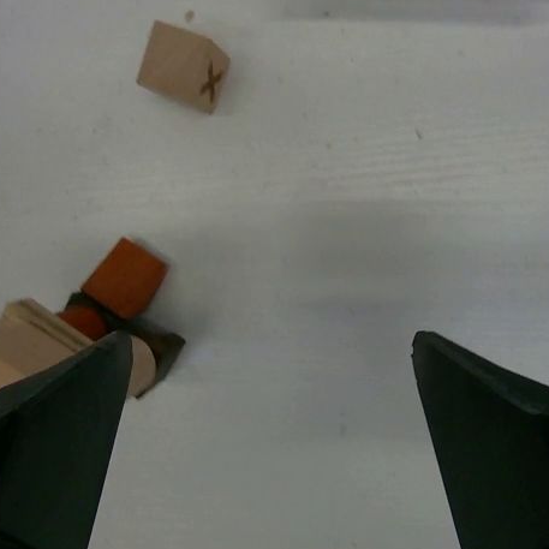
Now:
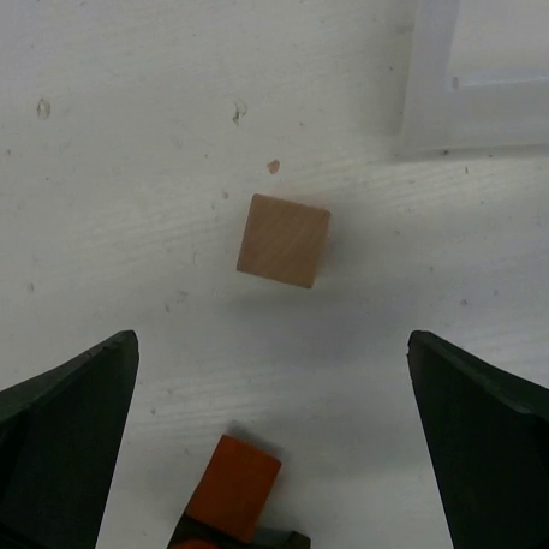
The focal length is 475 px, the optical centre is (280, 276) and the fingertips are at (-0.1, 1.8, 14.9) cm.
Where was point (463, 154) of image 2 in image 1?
[341, 16]
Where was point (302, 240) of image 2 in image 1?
[188, 60]
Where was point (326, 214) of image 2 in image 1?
[209, 42]
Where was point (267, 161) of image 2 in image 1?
[184, 11]
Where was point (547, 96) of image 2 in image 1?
out of view
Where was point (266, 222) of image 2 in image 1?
[162, 43]
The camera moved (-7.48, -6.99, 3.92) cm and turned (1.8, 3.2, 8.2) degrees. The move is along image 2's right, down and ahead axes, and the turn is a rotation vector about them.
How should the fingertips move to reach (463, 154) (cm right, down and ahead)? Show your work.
Match in image 1: (341, 16)
Lens distortion: small
Without the rotation = (341, 16) rotated by (-1.8, -3.2, -8.2) degrees = (278, 32)
Parallax in x = 278 - 463 = -185 px
Pixels from centre = 278 - 280 = -2 px
Depth = (focal length · move right - pixels from centre · move ahead) / parallax = (475 · (-7.48) - (-2) · 3.92) / (-185) = (-3553 - (-7.84)) / (-185) = -3545.16 / (-185) = 19.2 cm
Right of the camera = (x - centre x) · depth / focal length = (463 - 280) · 19.2 / 475 = 7.4 cm
Down from the camera = (y - centre y) · depth / focal length = (154 - 276) · 19.2 / 475 = -4.9 cm
Offset = (right, down, depth) - fingertips = (7.4, -4.9, 19.2) - (-0.1, 1.8, 14.9) = (7.5, -6.7, 4.3) cm
Between the fingers? no
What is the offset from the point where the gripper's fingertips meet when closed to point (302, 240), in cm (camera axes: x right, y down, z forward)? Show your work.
Match in image 1: (188, 60)
Lens distortion: small
Without the rotation = (188, 60) rotated by (-1.8, -3.2, -8.2) degrees = (133, 92)
Parallax in x = 133 - 302 = -169 px
Pixels from centre = 133 - 280 = -147 px
Depth = (focal length · move right - pixels from centre · move ahead) / parallax = (475 · (-7.48) - (-147) · 3.92) / (-169) = (-3553 - (-576.24)) / (-169) = -2976.76 / (-169) = 17.6 cm
Right of the camera = (x - centre x) · depth / focal length = (302 - 280) · 17.6 / 475 = 0.8 cm
Down from the camera = (y - centre y) · depth / focal length = (240 - 276) · 17.6 / 475 = -1.3 cm
Offset = (right, down, depth) - fingertips = (0.8, -1.3, 17.6) - (-0.1, 1.8, 14.9) = (0.9, -3.1, 2.7) cm
Between the fingers? no
